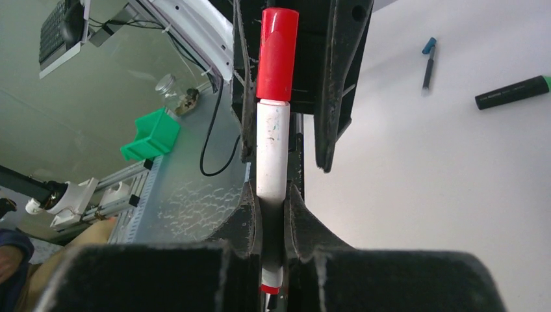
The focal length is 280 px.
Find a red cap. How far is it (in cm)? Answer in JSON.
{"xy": [280, 19], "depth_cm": 9.1}
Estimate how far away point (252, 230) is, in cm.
8.4
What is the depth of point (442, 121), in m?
0.411
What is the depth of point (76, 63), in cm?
98.2
